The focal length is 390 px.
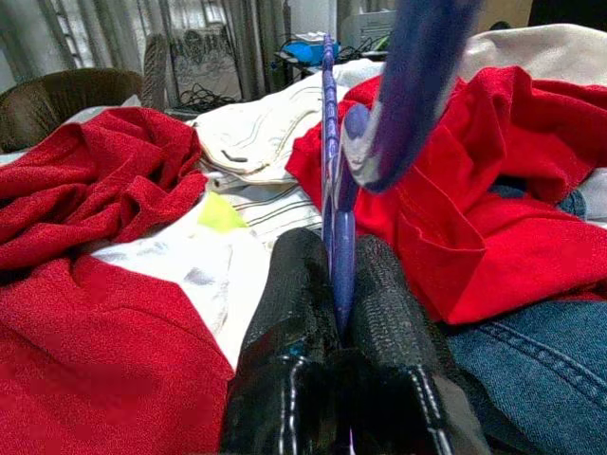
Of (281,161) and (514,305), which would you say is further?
(281,161)

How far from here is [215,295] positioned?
178mm

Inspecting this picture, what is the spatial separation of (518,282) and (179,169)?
0.253m

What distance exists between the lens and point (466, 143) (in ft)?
0.703

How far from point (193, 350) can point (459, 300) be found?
11.4 centimetres

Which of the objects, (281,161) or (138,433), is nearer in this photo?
(138,433)

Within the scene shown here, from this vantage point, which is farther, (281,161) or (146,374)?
(281,161)

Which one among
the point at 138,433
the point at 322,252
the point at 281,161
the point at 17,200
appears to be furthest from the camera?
the point at 281,161

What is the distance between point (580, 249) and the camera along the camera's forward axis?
180 millimetres

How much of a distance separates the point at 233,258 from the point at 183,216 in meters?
0.058

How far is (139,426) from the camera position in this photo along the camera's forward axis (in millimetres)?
129

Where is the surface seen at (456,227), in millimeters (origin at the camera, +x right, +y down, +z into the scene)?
(70, 0, 170)

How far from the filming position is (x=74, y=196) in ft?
0.817

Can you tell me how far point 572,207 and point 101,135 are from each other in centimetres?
33.0

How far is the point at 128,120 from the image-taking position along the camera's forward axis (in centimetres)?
31.5

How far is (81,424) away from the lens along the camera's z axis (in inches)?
5.46

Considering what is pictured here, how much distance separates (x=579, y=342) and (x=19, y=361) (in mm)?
232

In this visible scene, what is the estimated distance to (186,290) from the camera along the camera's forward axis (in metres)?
0.177

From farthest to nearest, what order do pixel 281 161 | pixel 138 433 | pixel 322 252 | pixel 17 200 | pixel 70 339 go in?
pixel 281 161 > pixel 17 200 > pixel 70 339 > pixel 138 433 > pixel 322 252

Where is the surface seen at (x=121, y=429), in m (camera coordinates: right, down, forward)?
(-0.060, 0.069, 0.131)

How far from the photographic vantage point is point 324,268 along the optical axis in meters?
0.076

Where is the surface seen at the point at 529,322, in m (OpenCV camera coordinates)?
(0.103, 0.043, 0.170)

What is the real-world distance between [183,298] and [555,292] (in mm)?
166
